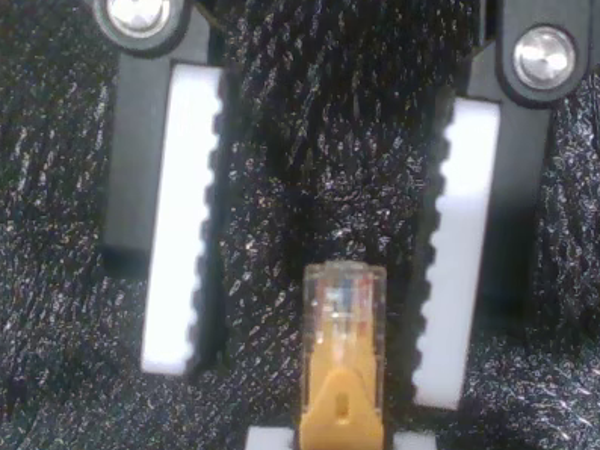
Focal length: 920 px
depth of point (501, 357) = 13.9 inches
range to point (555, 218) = 14.2 inches
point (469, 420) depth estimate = 13.7 inches
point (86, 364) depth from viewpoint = 15.2 inches
